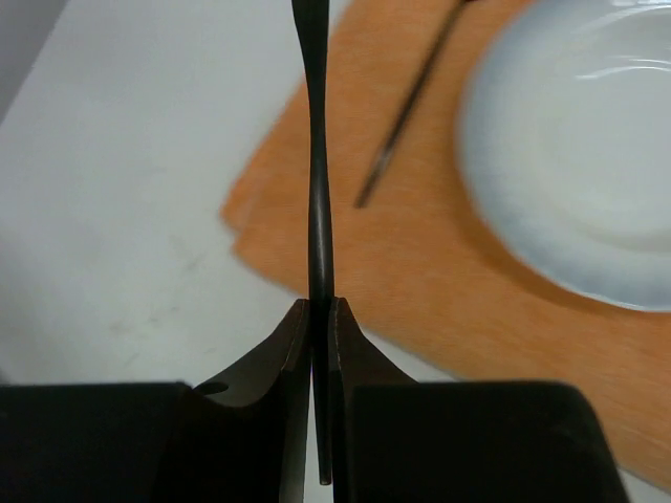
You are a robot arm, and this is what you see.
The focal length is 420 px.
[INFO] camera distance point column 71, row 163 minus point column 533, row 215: 0.141 m
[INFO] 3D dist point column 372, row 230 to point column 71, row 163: 0.283 m
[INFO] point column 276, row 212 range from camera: 0.281 m
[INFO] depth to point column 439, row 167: 0.249 m
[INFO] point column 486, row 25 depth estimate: 0.259 m
